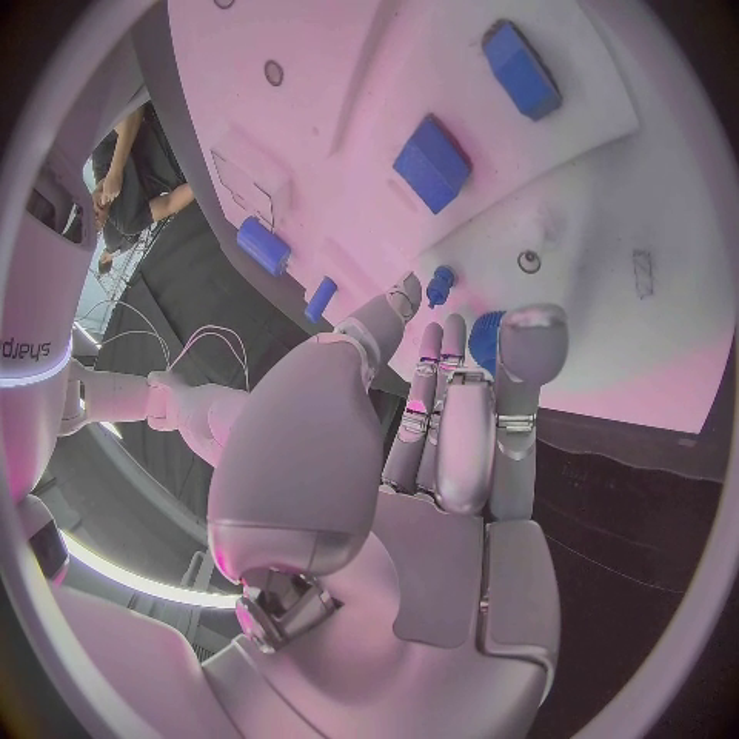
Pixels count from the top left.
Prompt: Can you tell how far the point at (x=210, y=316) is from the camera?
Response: The point at (x=210, y=316) has a depth from the camera of 40.4in.

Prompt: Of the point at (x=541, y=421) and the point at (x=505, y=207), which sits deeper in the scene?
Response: Between the point at (x=541, y=421) and the point at (x=505, y=207), the one lying at greater depth is the point at (x=541, y=421).

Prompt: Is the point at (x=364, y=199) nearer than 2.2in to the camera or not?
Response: Nope.

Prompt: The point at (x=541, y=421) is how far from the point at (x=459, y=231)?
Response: As the crow flies, the point at (x=459, y=231) to the point at (x=541, y=421) is 8.0in.

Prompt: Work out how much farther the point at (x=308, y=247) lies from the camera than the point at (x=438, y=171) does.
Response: Relative to the point at (x=438, y=171), the point at (x=308, y=247) is further back by 5.5in.

